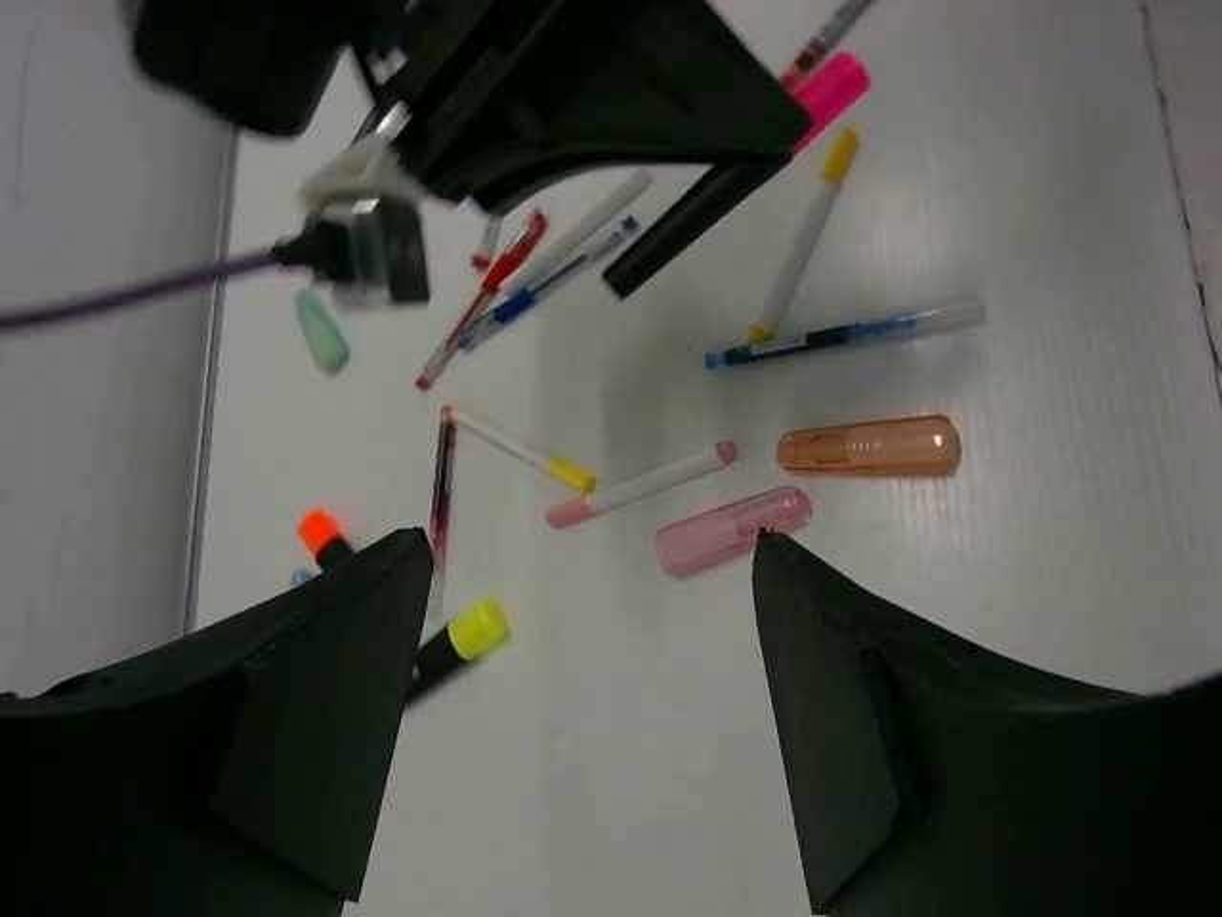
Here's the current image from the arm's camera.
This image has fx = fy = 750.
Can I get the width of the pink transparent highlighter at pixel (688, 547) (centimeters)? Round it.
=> Approximately 3 cm
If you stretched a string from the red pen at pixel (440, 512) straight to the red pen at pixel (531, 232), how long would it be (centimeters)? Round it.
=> Approximately 20 cm
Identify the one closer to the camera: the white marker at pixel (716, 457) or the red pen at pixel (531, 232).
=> The white marker
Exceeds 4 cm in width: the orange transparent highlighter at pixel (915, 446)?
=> No
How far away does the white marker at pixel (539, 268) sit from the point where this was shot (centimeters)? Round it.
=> Approximately 49 cm
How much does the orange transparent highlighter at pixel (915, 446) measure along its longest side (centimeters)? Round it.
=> Approximately 9 cm
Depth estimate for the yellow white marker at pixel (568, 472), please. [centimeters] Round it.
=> Approximately 45 cm
